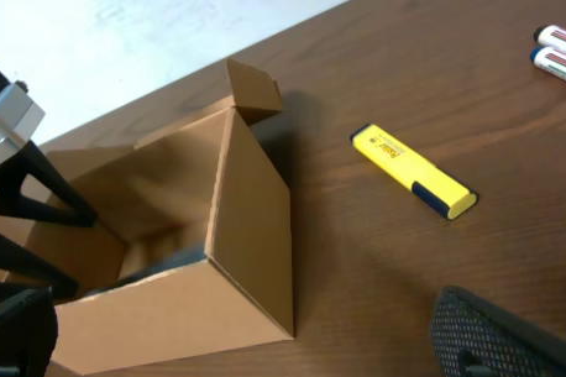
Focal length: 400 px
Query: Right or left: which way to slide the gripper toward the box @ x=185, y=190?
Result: Confirmed: left.
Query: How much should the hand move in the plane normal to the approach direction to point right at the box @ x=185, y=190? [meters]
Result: Go 0.05m left and 0.09m down.
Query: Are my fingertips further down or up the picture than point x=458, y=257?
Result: In the picture, the fingertips appear further down.
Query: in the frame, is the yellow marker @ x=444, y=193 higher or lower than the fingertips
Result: In the frame, the yellow marker @ x=444, y=193 appears higher than the fingertips.
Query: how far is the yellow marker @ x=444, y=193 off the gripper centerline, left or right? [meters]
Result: 0.13m right, more or less.
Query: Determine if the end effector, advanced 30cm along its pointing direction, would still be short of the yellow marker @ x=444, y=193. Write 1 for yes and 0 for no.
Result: 0
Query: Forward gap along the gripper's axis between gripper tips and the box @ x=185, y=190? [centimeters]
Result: The box @ x=185, y=190: 25cm.
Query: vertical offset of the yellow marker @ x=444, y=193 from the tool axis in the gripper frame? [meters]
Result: Shift 0.05m down.
